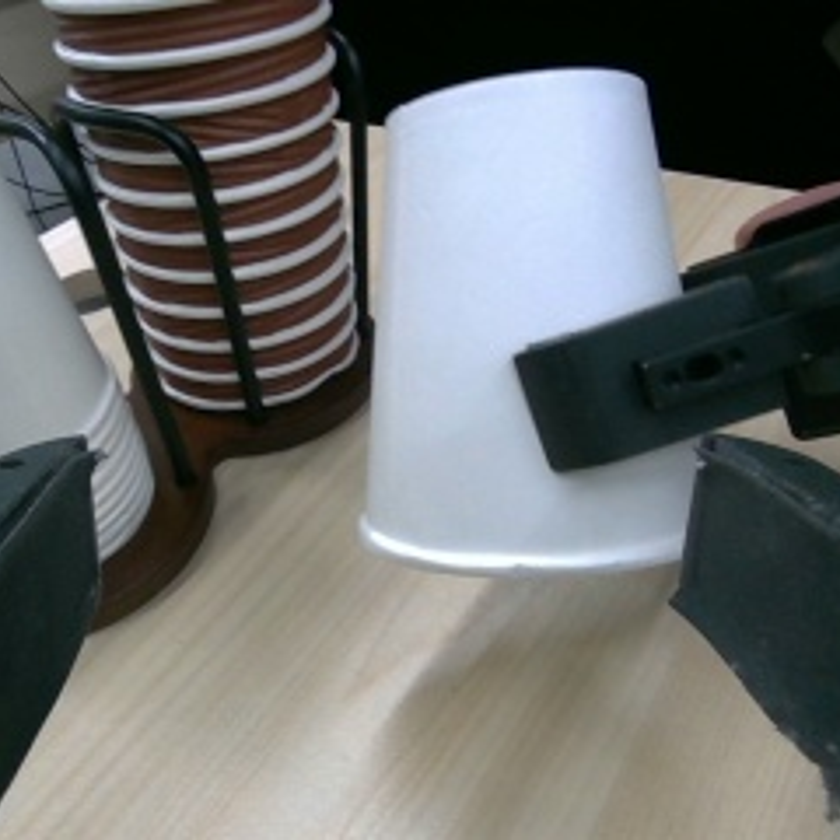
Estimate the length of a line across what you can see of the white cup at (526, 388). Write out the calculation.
Real span ≈ 9.2 cm
Endpoints: (526, 75), (526, 572)
Apparent span = 572 - 75 = 497 px
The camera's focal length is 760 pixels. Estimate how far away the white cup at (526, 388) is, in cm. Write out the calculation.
Depth = focal length · real span / apparent span = 760 · 9.2 / 497 = 14.1 cm
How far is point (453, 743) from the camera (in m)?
0.200
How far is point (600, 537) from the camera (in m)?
0.142
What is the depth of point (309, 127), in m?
0.237
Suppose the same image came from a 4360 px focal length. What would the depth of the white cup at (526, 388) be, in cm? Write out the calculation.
Depth = focal length · real span / apparent span = 4360 · 9.2 / 497 = 80.7 cm
